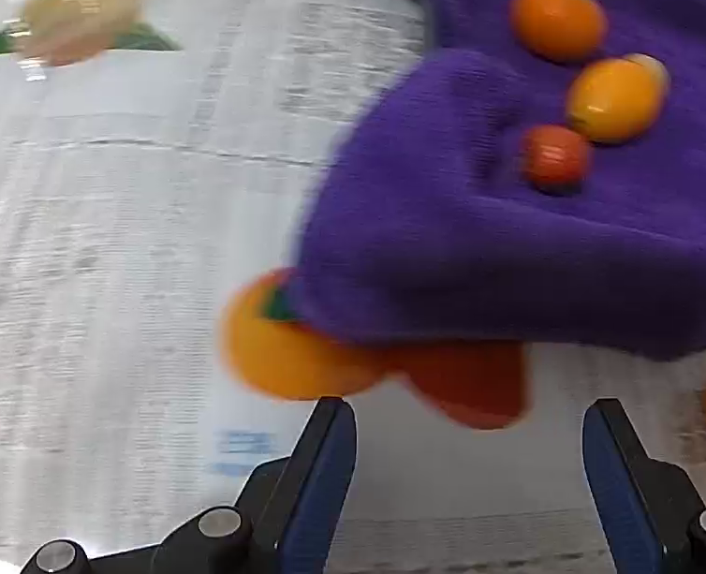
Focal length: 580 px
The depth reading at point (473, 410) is 0.145m.
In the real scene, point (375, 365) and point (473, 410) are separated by 0.028m, point to point.
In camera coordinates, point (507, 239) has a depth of 0.136m.
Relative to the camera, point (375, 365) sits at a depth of 0.147m.
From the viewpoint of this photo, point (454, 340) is 0.154m away.
